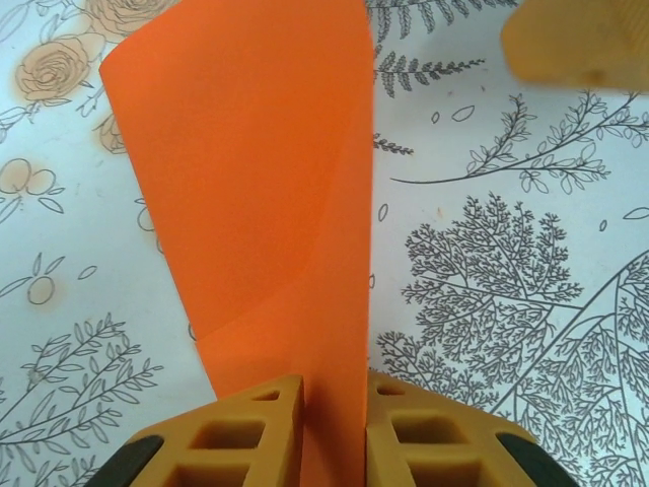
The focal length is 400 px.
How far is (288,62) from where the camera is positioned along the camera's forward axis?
0.131m

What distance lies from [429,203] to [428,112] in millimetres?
32

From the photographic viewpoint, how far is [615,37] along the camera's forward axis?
0.071m

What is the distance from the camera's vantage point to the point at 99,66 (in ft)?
0.462

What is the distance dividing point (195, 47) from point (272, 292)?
0.090m

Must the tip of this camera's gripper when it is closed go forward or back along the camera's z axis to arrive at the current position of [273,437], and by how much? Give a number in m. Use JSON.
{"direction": "back", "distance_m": 0.030}

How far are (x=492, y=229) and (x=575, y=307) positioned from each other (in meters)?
0.031

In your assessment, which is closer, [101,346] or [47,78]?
[101,346]

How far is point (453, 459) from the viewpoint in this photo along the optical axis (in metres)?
0.058

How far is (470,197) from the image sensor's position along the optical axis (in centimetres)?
12.1

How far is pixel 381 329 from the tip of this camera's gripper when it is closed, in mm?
26

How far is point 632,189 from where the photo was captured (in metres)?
0.119

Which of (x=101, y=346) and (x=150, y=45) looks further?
(x=150, y=45)

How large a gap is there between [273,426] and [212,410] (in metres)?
0.013

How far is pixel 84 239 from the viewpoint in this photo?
12.3 centimetres

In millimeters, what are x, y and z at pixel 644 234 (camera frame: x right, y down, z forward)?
(94, -3, 115)

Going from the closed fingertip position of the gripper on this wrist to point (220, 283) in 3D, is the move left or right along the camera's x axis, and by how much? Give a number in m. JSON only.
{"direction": "left", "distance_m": 0.031}

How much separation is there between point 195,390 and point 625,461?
0.365 feet

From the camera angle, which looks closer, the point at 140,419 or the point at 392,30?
the point at 140,419

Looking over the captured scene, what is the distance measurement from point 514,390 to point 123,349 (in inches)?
4.26

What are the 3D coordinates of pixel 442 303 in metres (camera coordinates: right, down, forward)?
(0.034, 0.017, 0.112)

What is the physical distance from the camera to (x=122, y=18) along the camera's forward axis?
0.487 ft

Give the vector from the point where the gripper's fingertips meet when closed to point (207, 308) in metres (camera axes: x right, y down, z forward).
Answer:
(-0.034, -0.016, 0.022)

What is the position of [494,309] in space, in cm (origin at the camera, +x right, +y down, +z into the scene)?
(4.9, 1.8, 11.1)

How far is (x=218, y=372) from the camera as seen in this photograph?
0.360ft
